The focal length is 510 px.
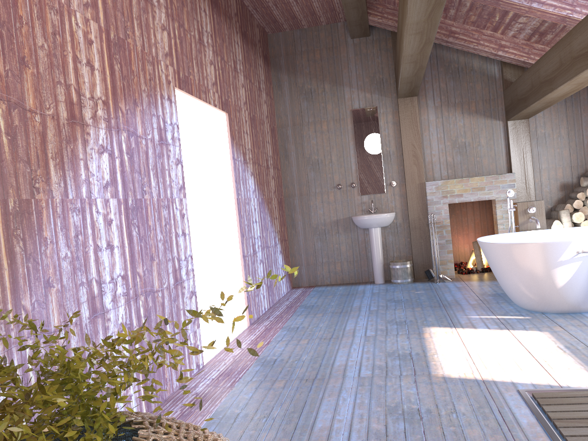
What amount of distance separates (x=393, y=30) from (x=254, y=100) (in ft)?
6.61

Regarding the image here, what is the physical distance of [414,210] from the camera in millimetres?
6897

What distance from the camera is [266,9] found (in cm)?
635

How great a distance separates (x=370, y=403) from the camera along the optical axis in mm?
2859

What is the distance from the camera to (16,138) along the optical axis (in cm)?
218

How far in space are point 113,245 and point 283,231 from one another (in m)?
4.35

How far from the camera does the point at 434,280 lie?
21.9 feet

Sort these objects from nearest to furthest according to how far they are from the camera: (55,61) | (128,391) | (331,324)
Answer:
(55,61)
(128,391)
(331,324)

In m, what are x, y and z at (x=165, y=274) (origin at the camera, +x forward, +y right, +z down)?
(3.43, -0.87, 0.36)

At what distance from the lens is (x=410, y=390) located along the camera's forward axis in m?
2.99

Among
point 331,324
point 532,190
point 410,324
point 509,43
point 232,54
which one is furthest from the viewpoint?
point 532,190

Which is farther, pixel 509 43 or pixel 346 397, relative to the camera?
pixel 509 43

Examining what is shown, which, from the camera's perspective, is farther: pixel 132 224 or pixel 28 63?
pixel 132 224

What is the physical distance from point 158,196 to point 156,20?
1301mm

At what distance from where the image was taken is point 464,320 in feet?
14.7

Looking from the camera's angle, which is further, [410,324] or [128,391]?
[410,324]

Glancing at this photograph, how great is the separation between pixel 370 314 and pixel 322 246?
228 cm

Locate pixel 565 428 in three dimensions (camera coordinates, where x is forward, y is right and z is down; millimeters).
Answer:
(2322, 1237, 949)

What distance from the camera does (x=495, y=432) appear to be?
2376mm

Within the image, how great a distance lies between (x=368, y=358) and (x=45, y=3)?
9.68ft

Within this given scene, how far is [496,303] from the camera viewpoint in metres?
5.01

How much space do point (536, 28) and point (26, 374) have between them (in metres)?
5.79

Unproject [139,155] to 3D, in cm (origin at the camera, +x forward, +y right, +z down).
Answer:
(324, -98, -41)
